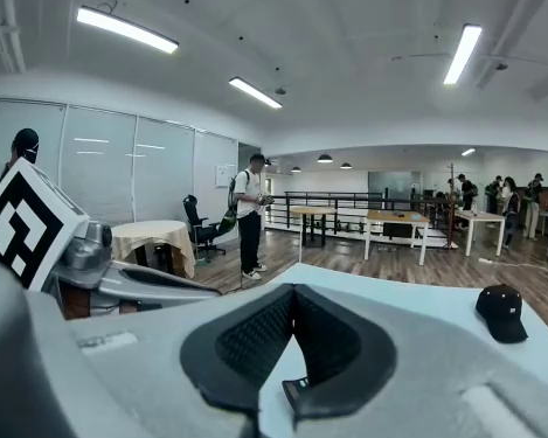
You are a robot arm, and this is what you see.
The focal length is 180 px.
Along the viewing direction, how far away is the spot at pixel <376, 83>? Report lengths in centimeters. Estimated at 266.7 centimeters.
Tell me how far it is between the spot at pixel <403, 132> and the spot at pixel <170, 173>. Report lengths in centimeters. Just about 456.3 centimeters.
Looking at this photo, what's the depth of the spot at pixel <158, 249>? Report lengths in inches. The camera is 103.5 inches from the spot at pixel <158, 249>.
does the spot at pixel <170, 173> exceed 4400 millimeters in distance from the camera Nope
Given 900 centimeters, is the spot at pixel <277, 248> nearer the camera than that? Yep
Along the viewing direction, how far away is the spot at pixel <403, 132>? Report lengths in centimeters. The spot at pixel <403, 132> sits about 276.5 centimeters away.
